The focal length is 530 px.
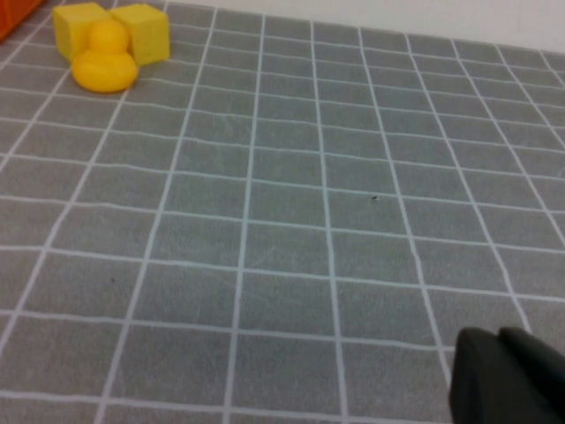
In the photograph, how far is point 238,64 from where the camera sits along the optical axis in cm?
46.9

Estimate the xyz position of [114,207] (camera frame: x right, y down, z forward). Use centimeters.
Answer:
(-9.4, -0.6, 31.0)

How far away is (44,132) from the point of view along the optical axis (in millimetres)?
353

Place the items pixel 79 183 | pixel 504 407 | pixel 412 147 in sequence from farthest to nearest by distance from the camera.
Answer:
pixel 412 147 → pixel 79 183 → pixel 504 407

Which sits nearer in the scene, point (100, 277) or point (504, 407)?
point (504, 407)

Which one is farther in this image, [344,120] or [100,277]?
[344,120]

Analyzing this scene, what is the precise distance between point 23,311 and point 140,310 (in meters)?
0.053

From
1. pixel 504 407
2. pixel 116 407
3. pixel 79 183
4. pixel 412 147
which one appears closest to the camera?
pixel 504 407

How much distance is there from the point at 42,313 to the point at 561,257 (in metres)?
0.309

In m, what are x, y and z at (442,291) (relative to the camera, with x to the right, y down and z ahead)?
(0.096, 0.042, 0.305)

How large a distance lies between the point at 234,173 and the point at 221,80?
124 mm

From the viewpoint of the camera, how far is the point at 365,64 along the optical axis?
0.508m

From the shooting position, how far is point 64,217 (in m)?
0.298

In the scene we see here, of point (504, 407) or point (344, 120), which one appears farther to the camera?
point (344, 120)

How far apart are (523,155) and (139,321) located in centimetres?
33.6

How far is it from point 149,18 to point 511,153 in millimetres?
311

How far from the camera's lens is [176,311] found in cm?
26.4

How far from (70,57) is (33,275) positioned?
0.227 meters

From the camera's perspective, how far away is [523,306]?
1.007 ft

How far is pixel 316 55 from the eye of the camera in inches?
19.94

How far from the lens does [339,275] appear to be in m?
0.300

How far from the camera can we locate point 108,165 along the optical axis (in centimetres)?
33.7

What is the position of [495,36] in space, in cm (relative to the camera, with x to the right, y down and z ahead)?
(24.6, -20.2, 59.7)
